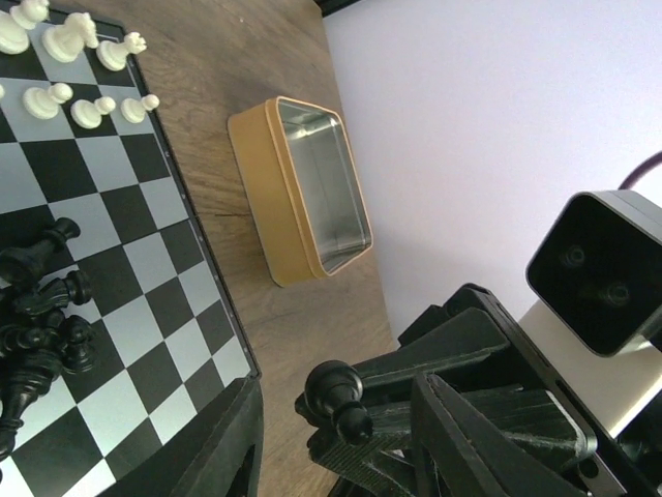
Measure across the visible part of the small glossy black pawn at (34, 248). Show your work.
Physical size ≈ 3.8 cm
Endpoints: (6, 281), (63, 217)
Size in the image = √((63 − 6)² + (281 − 217)²) = 86 px
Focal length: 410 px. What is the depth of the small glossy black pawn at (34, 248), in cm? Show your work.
Depth = focal length × physical size / size in the image = 410 × 3.8 / 86 = 18.1 cm
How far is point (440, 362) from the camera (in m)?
0.131
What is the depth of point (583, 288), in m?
0.135
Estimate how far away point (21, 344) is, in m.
0.166
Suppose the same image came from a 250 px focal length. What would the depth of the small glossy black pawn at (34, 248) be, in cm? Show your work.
Depth = focal length × physical size / size in the image = 250 × 3.8 / 86 = 11.0 cm
